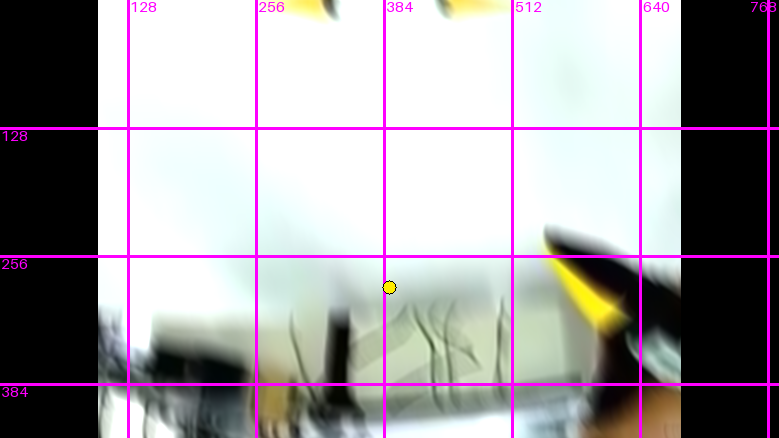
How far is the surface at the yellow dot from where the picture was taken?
Approximately 0.451 metres.

